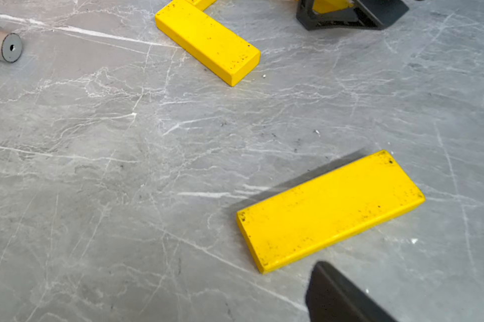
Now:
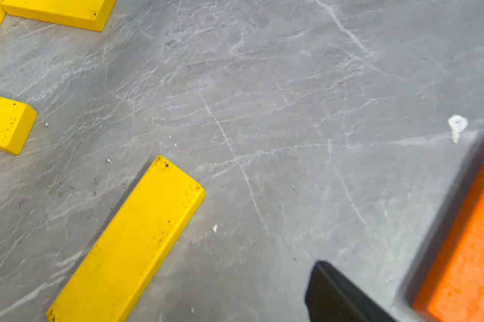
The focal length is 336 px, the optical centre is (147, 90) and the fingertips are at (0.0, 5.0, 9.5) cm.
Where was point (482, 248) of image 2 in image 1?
out of view
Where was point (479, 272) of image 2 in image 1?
out of view
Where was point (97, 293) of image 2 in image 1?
[289, 223]
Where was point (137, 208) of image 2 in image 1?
[348, 179]
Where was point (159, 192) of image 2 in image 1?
[375, 179]
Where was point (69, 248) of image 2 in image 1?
[259, 179]
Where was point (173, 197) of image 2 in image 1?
[390, 190]
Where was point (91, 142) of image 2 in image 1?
[303, 109]
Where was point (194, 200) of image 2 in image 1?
[411, 204]
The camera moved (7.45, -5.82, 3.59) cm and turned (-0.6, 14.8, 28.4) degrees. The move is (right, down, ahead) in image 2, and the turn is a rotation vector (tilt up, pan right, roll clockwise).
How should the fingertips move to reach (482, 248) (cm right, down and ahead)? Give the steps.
Same point in image 1: out of view, so can't triangulate
Depth ≈ 13.2 cm
Right of the camera ≈ 13.2 cm
Down from the camera ≈ 5.9 cm
From the fingertips = (right, down, depth) - fingertips = (13.2, 5.9, 13.2) - (0.0, 5.0, 9.5) = (13.2, 0.9, 3.7) cm
Between the fingers? no
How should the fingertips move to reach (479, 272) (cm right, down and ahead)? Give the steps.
Same point in image 1: out of view, so can't triangulate
Depth ≈ 13.0 cm
Right of the camera ≈ 12.9 cm
Down from the camera ≈ 6.6 cm
From the fingertips = (right, down, depth) - fingertips = (12.9, 6.6, 13.0) - (0.0, 5.0, 9.5) = (12.9, 1.6, 3.5) cm
Between the fingers? no
